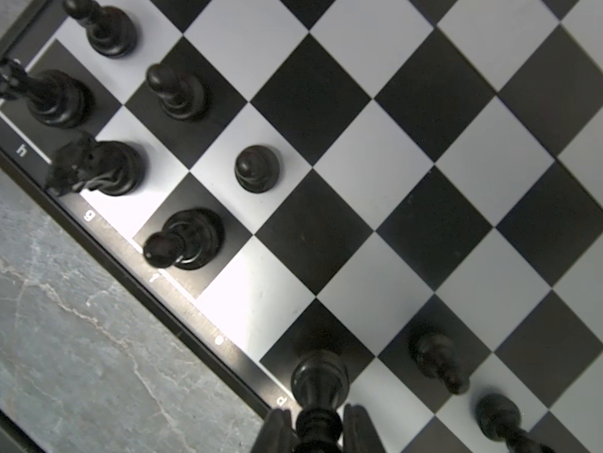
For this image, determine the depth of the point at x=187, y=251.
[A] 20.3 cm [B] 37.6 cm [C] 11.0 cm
C
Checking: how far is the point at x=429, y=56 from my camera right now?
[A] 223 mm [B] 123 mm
B
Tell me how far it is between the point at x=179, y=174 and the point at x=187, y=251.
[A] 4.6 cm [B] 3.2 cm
B
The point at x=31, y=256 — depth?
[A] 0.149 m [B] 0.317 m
A
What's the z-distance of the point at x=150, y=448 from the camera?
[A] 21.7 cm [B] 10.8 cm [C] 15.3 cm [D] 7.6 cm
C
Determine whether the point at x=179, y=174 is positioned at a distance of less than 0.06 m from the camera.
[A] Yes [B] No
B
